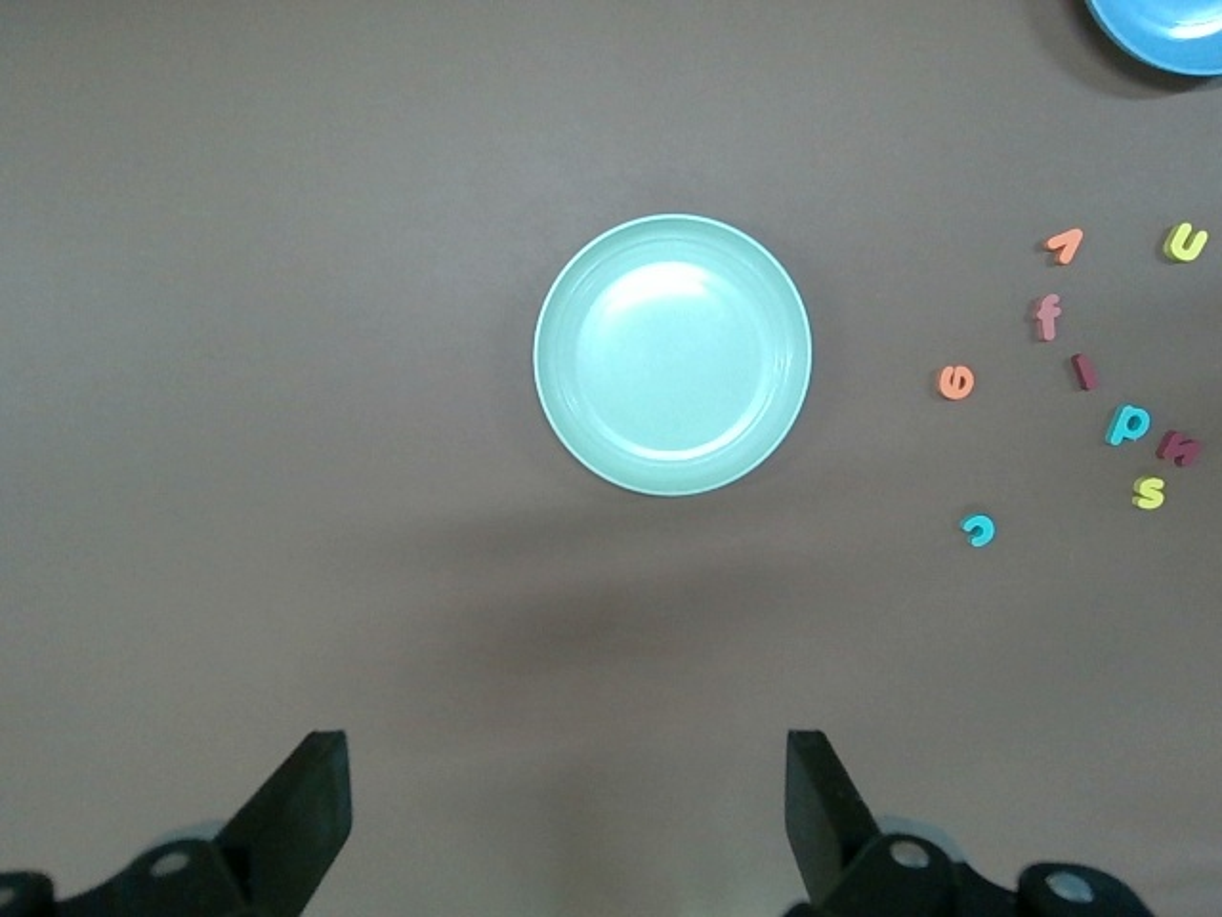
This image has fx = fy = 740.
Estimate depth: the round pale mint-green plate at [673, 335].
53.9 centimetres

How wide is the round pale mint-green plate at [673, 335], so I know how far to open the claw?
19.6 centimetres

